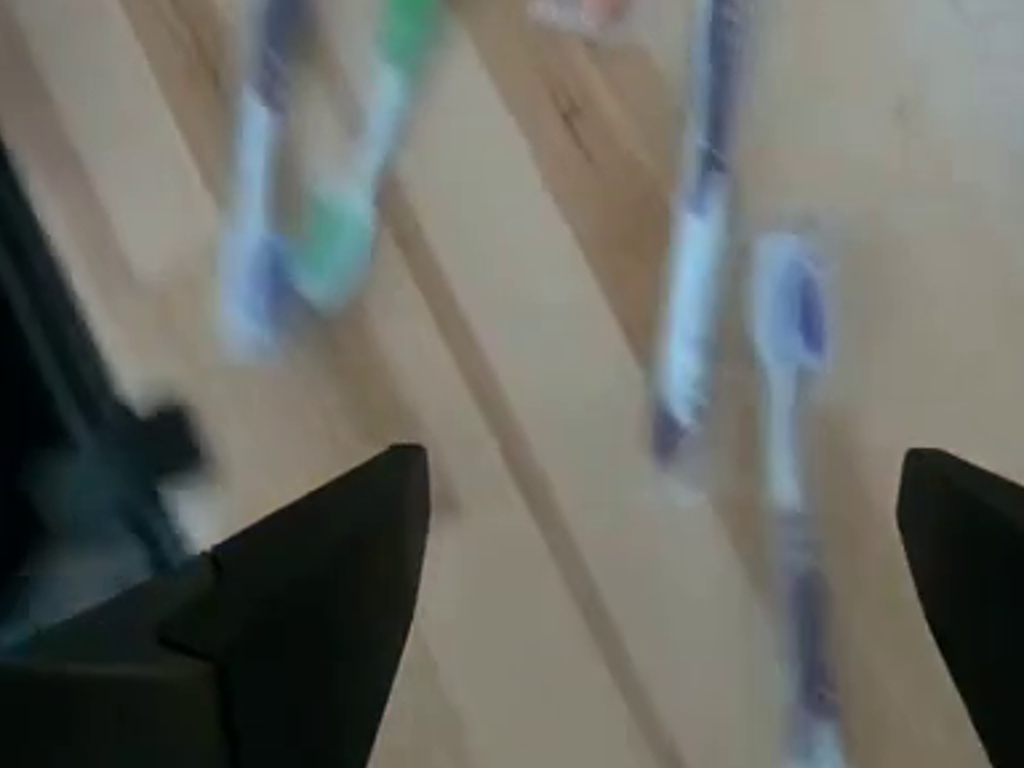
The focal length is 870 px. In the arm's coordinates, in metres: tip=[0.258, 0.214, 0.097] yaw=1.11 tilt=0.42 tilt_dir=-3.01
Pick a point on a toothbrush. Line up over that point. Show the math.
Toothbrush: pixel (788, 294)
Spot straight below the gripper: (733, 405)
Gap right in the picture: about 0.013 m
Gap up in the picture: about 0.026 m
Picture right, in the arm's axes = (cos(yaw), sin(yaw)) = (cos(1.11), sin(1.11)) = (0.445, 0.896)
Picture up, in the arm's axes = (-sin(yaw), cos(yaw)) = (-0.896, 0.445)
Move = gap right * picture right + gap up * picture up = 0.013 * (0.445, 0.896) + 0.026 * (-0.896, 0.445) = (-0.018, 0.023) m
New position = tip + move = (0.258, 0.214) + (-0.018, 0.023) = (0.240, 0.237) m
Distance to move = sqrt((-0.018)^2 + 0.023^2) = 0.029 m
Lined up already (within 0.02 m)? 0.029 >= 0.02, so no
